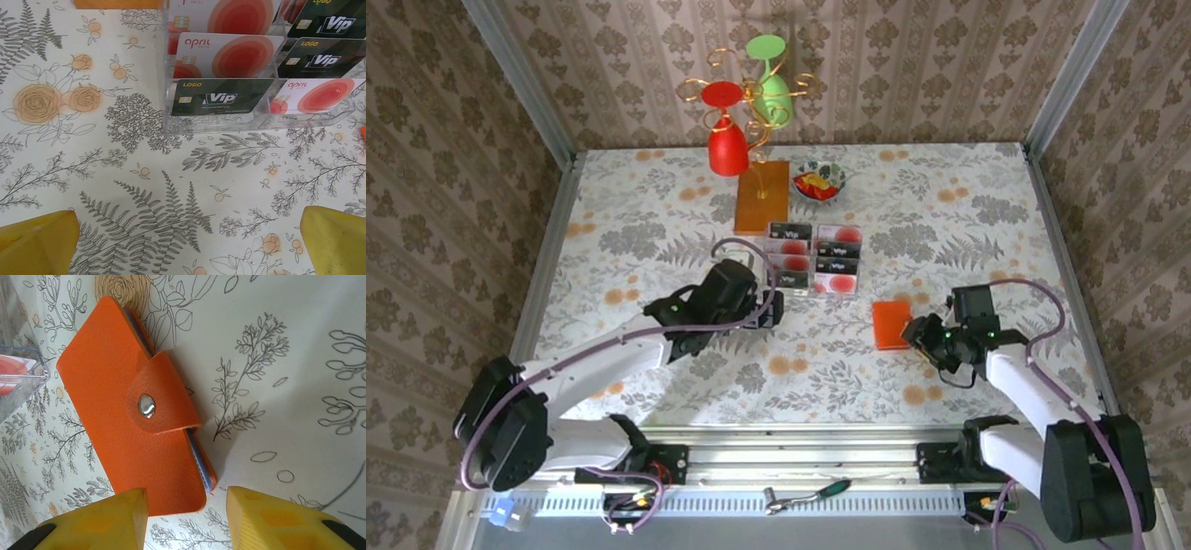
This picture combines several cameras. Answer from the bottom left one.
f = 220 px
### How much should the hand move up or down, in its own frame, to line up with the snapped-shut card holder at column 114, row 407?
2.7 cm up.

### Along the tool's pointing axis, how far past the tip is the snapped-shut card holder at column 114, row 407?
3.4 cm.

### How far is the snapped-shut card holder at column 114, row 407 displaced sideways from the gripper fingers?
3.6 cm to the left.

